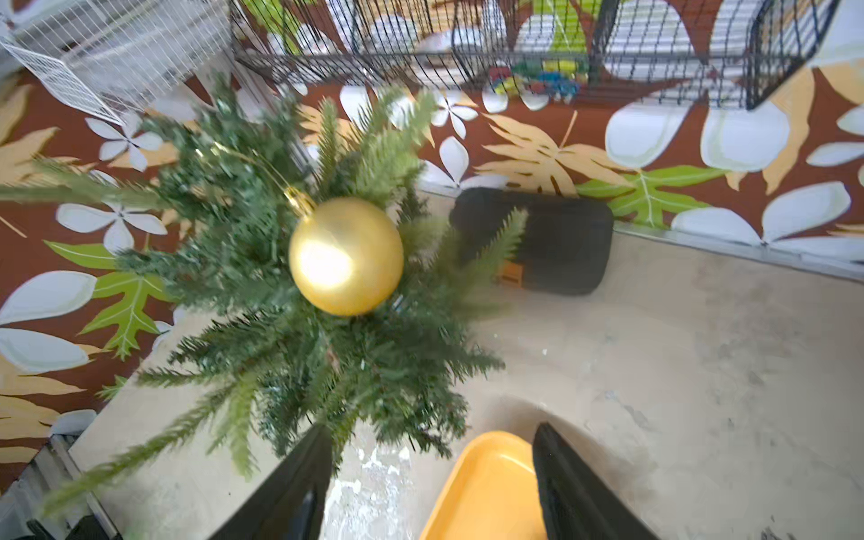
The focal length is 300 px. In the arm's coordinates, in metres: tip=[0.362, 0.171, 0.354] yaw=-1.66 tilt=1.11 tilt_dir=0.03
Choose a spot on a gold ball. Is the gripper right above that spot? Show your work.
Gold ball: at (346, 261)
Going straight down, the gripper lands at: (495, 490)
Offset right in the image ~ -0.040 m
Offset up in the image ~ 0.070 m
Image right, in the arm's axes = (cos(yaw), sin(yaw)) = (cos(-1.66), sin(-1.66)) = (-0.089, -0.996)
Image up, in the arm's axes = (-sin(yaw), cos(yaw)) = (0.996, -0.089)
Move = offset right * image right + offset up * image up = -0.040 * (-0.089, -0.996) + 0.070 * (0.996, -0.089) = (0.073, 0.034) m
Target = tip + move = (0.362, 0.171) + (0.073, 0.034) = (0.435, 0.205) m
Length of the move = sqrt(0.073**2 + 0.034**2) = 0.081 m
Lined up (within 0.02 m)? 0.081 >= 0.02, so no
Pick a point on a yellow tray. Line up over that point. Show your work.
Yellow tray: at (487, 505)
Going straight down, the gripper lands at: (495, 490)
Offset right in the image ~ -0.012 m
Offset up in the image ~ -0.013 m
Image right, in the arm's axes = (cos(yaw), sin(yaw)) = (cos(-1.66), sin(-1.66)) = (-0.089, -0.996)
Image up, in the arm's axes = (-sin(yaw), cos(yaw)) = (0.996, -0.089)
Move = offset right * image right + offset up * image up = -0.012 * (-0.089, -0.996) + (-0.013) * (0.996, -0.089) = (-0.012, 0.013) m
Target = tip + move = (0.362, 0.171) + (-0.012, 0.013) = (0.350, 0.184) m
Length of the move = sqrt((-0.012)**2 + 0.013**2) = 0.018 m
Lined up before the move (within 0.02 m)? 0.018 < 0.02, so yes
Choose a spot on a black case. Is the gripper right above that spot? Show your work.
Black case: at (562, 255)
Going straight down, the gripper lands at: (495, 490)
Offset right in the image ~ 0.126 m
Offset up in the image ~ 0.253 m
Image right, in the arm's axes = (cos(yaw), sin(yaw)) = (cos(-1.66), sin(-1.66)) = (-0.089, -0.996)
Image up, in the arm's axes = (-sin(yaw), cos(yaw)) = (0.996, -0.089)
Move = offset right * image right + offset up * image up = 0.126 * (-0.089, -0.996) + 0.253 * (0.996, -0.089) = (0.241, -0.148) m
Target = tip + move = (0.362, 0.171) + (0.241, -0.148) = (0.603, 0.023) m
Length of the move = sqrt(0.241**2 + (-0.148)**2) = 0.283 m
Lined up (within 0.02 m)? 0.283 >= 0.02, so no
